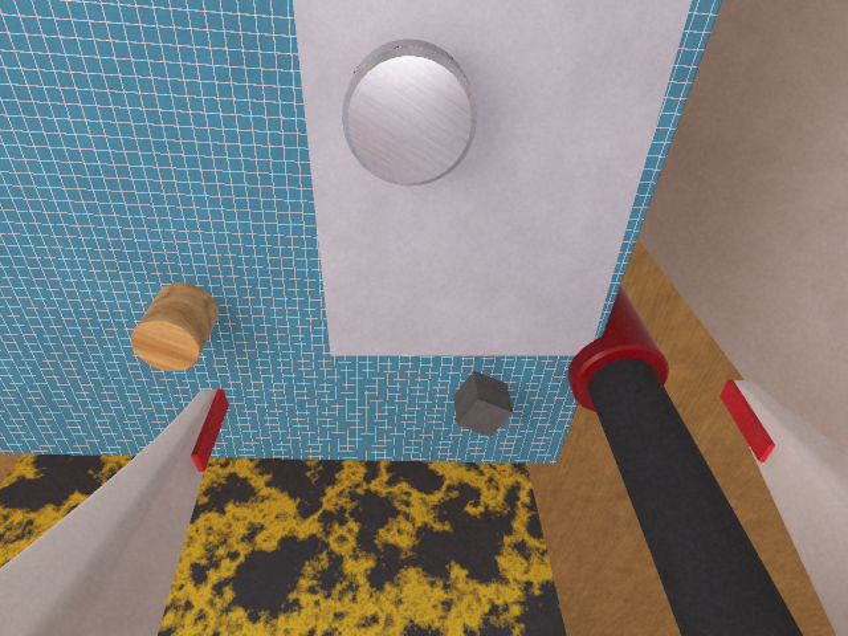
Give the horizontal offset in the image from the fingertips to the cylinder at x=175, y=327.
I'd say 0.196 m to the left.

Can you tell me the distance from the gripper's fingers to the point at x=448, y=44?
Roughly 0.290 m.

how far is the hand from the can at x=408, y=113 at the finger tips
I'd put it at 0.255 m.

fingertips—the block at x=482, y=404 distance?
Close to 0.373 m.

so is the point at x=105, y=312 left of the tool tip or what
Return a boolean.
True

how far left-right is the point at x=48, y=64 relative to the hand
Estimate: 0.246 m to the left.

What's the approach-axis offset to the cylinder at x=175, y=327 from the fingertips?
About 0.225 m, forward only.

